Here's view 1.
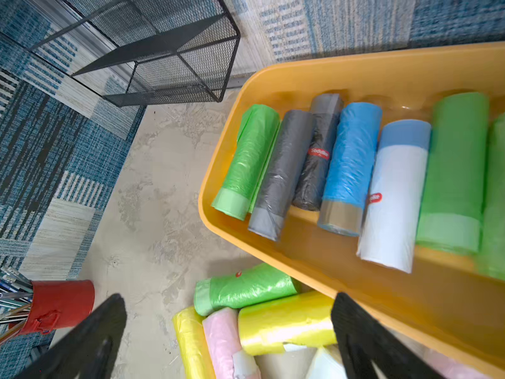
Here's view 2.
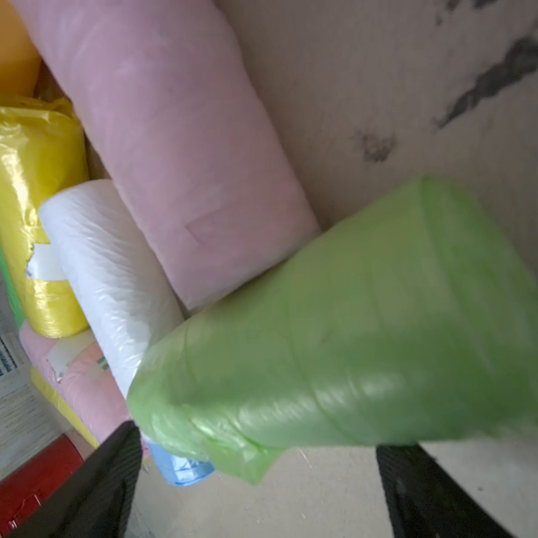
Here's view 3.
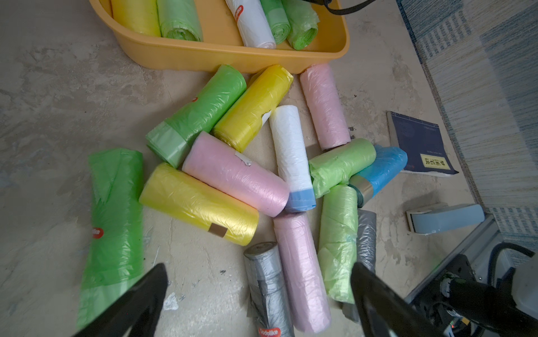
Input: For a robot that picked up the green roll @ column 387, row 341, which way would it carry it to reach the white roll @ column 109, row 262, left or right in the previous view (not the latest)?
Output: left
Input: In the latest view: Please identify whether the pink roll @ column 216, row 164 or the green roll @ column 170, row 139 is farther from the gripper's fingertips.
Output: green roll
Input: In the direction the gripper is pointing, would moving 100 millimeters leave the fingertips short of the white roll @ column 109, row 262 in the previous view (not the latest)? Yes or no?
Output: No
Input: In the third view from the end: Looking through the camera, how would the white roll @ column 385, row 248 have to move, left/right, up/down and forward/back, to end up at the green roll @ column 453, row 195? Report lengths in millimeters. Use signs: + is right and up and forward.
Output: (51, 49, -14)
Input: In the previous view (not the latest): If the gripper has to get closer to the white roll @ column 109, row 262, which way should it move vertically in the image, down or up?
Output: up
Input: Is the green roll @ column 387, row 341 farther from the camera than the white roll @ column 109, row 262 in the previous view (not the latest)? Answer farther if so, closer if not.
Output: closer
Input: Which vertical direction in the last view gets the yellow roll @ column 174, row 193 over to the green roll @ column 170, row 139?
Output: up
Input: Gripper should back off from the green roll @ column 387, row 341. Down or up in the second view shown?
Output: down
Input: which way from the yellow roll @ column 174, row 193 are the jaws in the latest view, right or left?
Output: right
